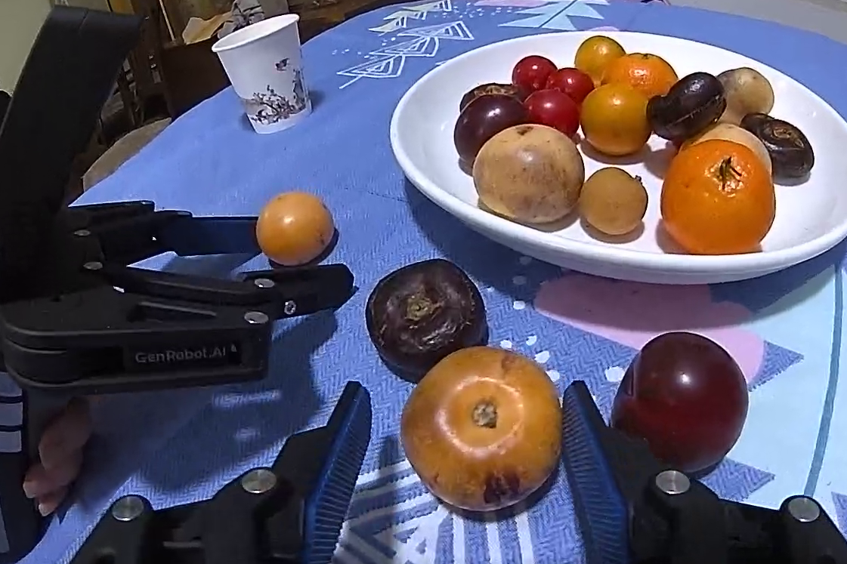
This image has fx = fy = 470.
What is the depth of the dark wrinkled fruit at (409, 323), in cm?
16.2
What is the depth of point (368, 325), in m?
0.163
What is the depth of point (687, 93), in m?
0.176
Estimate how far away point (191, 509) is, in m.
0.066
